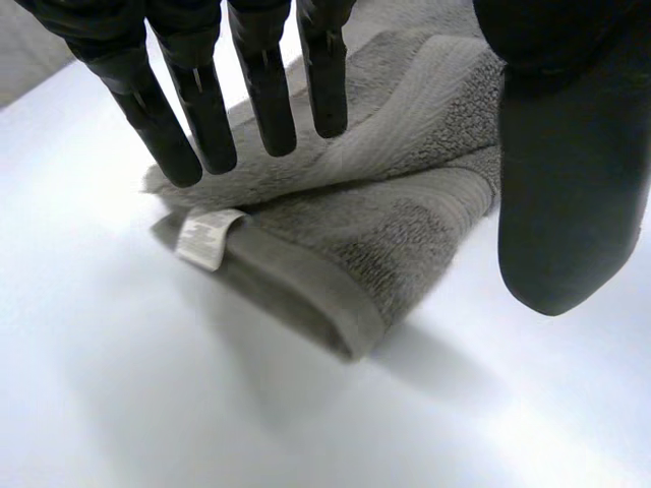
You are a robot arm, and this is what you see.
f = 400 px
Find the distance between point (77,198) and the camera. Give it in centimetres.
About 38.1 centimetres
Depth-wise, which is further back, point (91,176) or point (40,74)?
Point (40,74)
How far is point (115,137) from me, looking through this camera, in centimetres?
About 42.3 centimetres
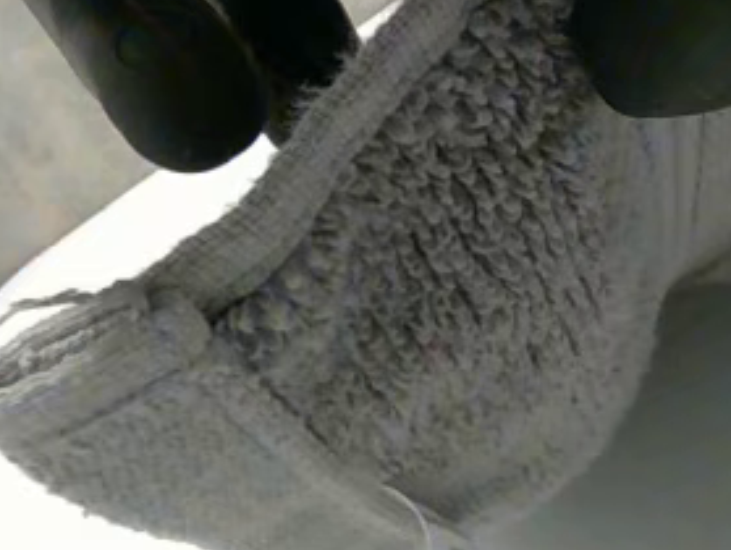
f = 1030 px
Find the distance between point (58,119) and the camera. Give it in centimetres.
About 77.6 centimetres
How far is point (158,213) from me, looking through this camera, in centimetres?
About 73.9 centimetres
